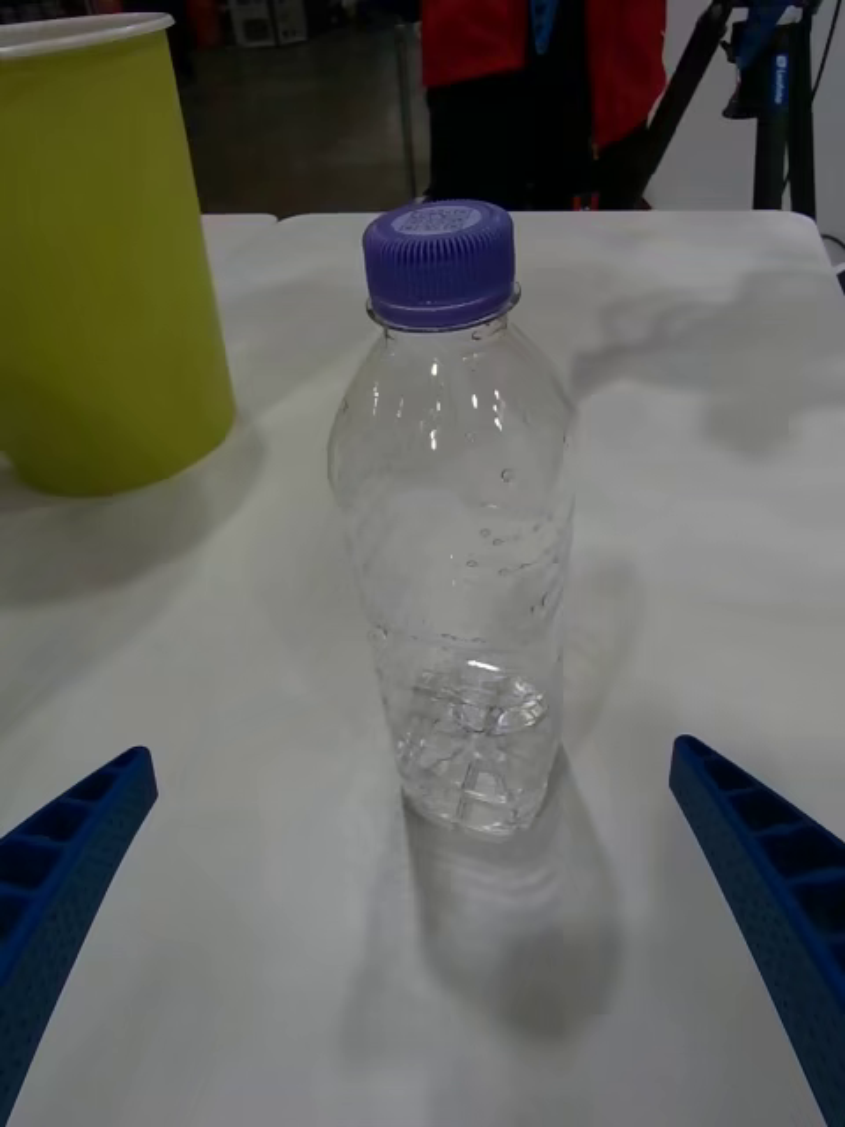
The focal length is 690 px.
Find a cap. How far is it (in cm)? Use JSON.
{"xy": [453, 265], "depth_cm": 13.0}
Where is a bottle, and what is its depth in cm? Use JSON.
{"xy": [449, 471], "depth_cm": 15.1}
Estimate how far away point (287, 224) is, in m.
0.841
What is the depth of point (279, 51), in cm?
597.9
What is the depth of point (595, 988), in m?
0.215
